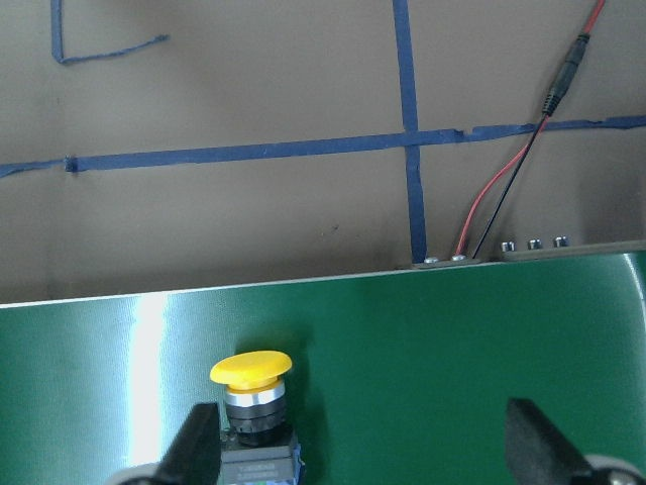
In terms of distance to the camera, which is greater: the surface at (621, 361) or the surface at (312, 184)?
surface at (312, 184)
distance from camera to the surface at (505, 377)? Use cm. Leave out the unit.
24.2
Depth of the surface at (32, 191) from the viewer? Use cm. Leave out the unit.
32.6
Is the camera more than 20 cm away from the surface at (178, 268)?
Yep.
